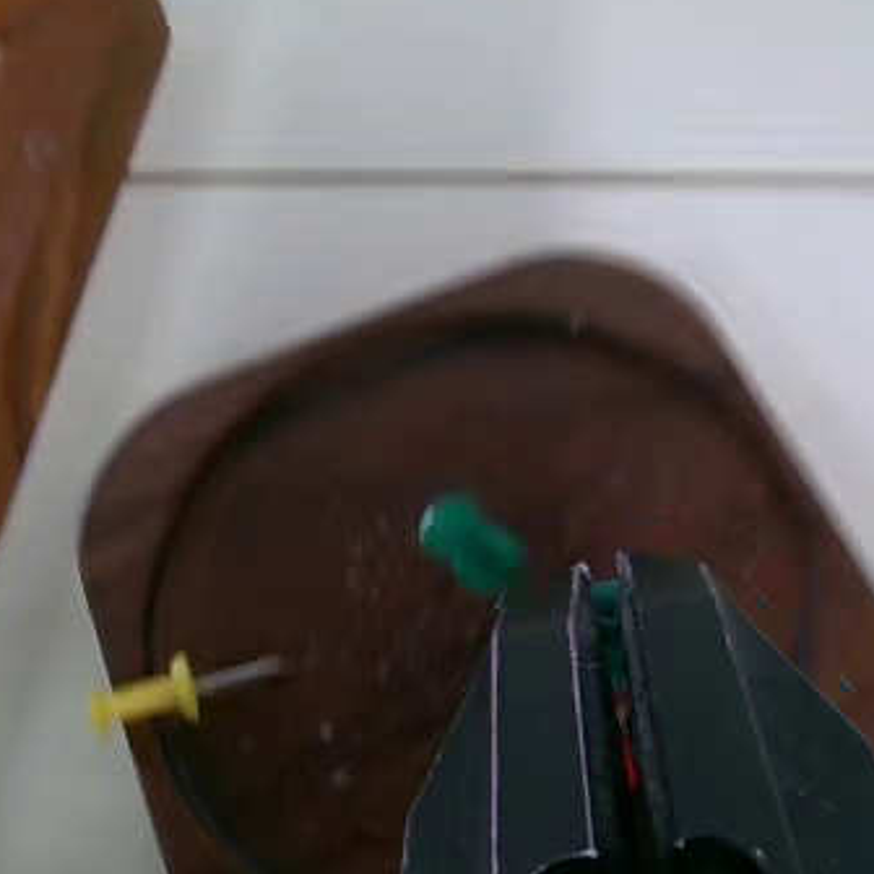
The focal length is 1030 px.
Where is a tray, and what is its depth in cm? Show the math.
Position in the image: (329, 464)
Opposite edges: (146, 796), (791, 458)
Size in the image = √((791 - 146)² + (796 - 458)²) = 728 px
Actual size ≈ 9.4 cm
Depth = focal length × actual size / size in the image = 1030 × 9.4 / 728 = 13.3 cm
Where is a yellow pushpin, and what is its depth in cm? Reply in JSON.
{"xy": [159, 701], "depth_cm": 12.2}
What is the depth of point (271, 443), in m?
0.14
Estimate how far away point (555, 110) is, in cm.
16.8
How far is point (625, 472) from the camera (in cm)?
14.0
